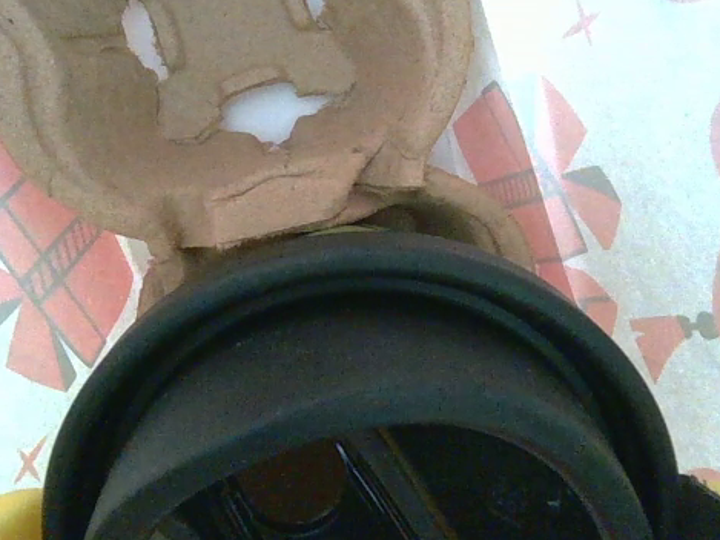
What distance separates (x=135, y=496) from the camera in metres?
0.069

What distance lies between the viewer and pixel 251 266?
3.32 inches

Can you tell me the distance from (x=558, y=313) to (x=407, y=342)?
0.024 metres

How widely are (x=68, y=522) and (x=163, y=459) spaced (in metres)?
0.028

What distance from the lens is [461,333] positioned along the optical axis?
3.16 inches

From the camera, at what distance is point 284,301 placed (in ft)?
0.278

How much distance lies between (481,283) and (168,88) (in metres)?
0.079

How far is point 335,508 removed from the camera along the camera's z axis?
3.31 inches

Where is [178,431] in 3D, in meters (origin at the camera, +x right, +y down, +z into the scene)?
(-0.022, 0.020, 0.073)

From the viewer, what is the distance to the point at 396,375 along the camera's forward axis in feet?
0.230

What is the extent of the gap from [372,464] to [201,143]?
0.080m

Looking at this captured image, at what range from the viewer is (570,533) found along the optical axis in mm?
83

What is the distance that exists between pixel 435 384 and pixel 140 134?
0.287ft

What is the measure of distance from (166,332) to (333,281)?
0.080ft

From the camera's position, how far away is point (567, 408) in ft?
0.250

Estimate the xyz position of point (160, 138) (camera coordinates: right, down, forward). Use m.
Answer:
(-0.042, -0.027, 0.127)

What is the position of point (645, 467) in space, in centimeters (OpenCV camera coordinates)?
(4.4, 3.1, 9.2)

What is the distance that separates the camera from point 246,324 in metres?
0.085
